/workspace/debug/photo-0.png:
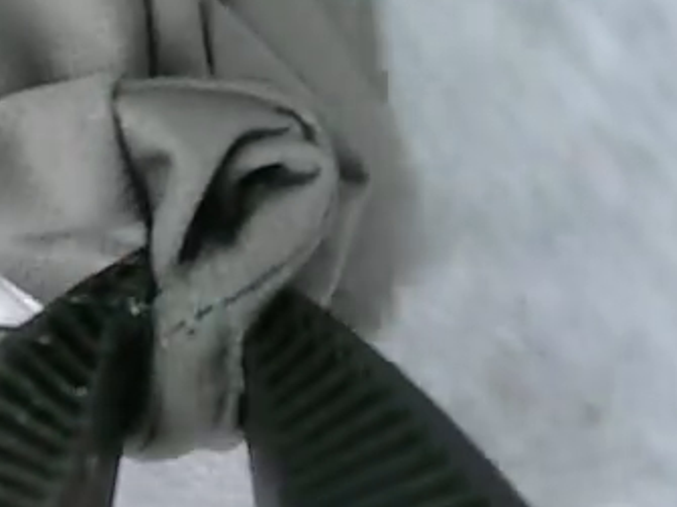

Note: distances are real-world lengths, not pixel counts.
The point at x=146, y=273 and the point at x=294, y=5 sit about 0.05 meters from each other.
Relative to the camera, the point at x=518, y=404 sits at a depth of 0.21 meters.
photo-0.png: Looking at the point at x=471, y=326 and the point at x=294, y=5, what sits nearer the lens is the point at x=294, y=5.
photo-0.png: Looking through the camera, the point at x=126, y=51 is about 0.13 meters away.
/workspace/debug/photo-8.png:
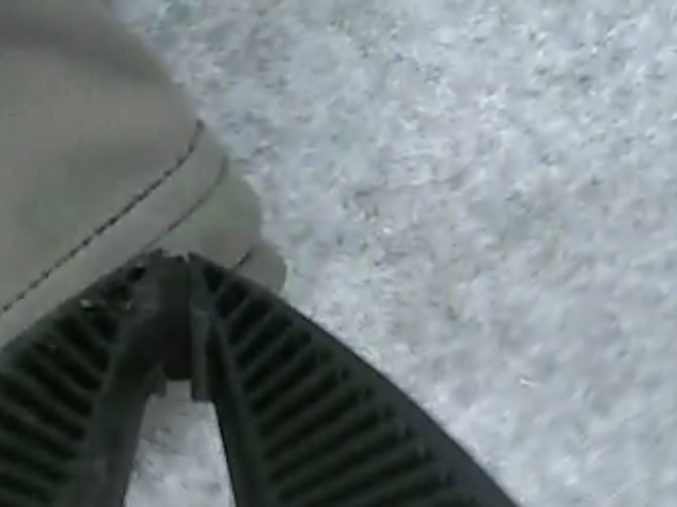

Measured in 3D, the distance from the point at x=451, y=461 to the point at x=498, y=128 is 0.08 meters.
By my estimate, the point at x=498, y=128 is 0.16 meters from the camera.
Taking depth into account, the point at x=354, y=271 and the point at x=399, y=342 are 0.02 meters apart.
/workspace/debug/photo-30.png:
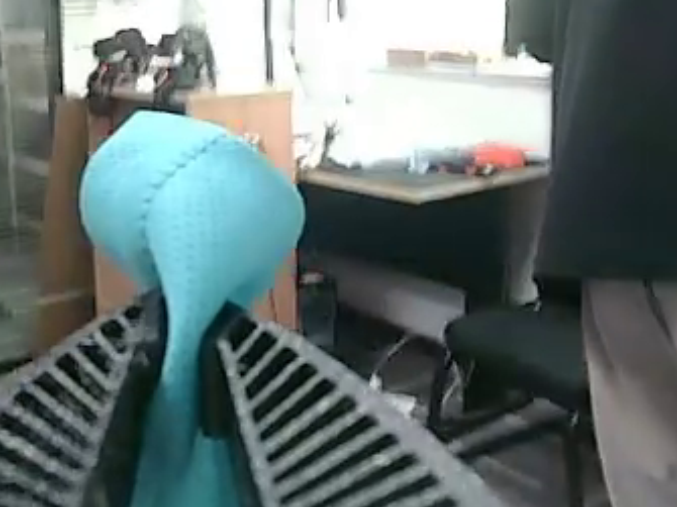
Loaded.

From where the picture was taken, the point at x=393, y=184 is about 2.35 meters away.
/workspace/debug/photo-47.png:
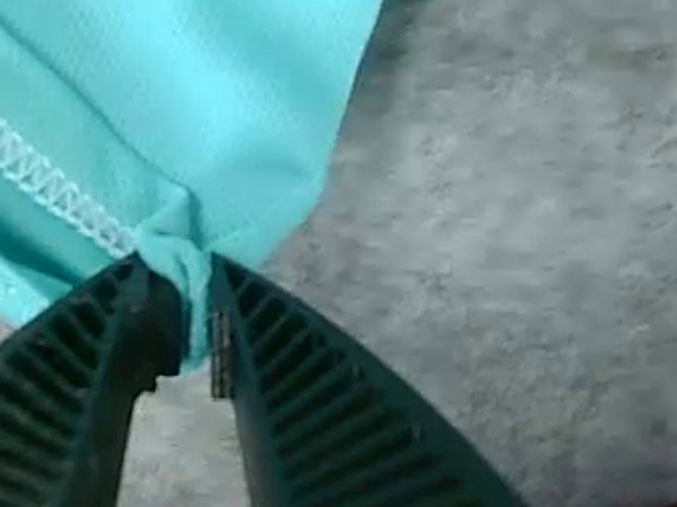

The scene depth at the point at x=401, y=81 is 0.17 meters.
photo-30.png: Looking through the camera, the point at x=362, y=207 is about 2.89 meters away.
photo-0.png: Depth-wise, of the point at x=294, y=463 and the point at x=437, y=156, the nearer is the point at x=294, y=463.
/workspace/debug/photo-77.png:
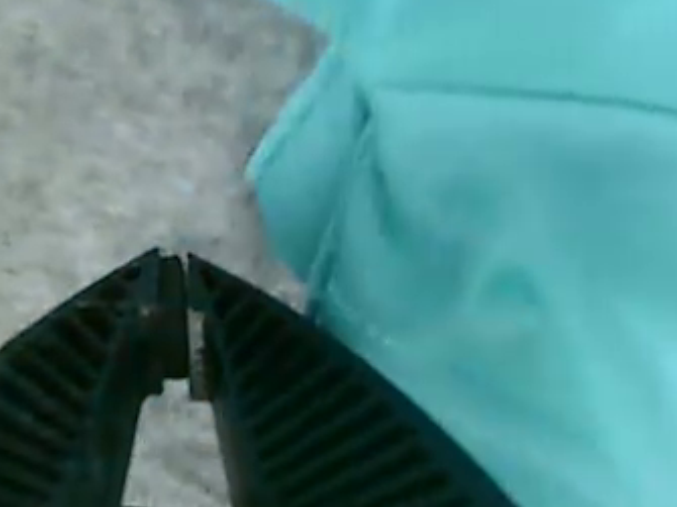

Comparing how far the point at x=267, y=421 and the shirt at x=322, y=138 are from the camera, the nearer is the point at x=267, y=421.
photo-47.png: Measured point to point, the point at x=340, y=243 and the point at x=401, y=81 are 0.04 meters apart.
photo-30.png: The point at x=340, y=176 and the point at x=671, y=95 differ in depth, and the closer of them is the point at x=671, y=95.
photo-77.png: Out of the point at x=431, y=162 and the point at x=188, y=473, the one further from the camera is the point at x=188, y=473.
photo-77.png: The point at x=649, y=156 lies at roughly 0.12 meters from the camera.
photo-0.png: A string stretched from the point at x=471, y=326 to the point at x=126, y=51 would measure 0.10 meters.
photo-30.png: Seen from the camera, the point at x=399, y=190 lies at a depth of 2.27 meters.
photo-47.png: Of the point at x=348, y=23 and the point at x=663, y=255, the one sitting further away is the point at x=663, y=255.
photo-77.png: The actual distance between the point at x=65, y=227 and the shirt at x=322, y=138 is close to 0.04 meters.
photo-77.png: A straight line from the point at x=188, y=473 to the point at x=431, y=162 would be 0.09 meters long.
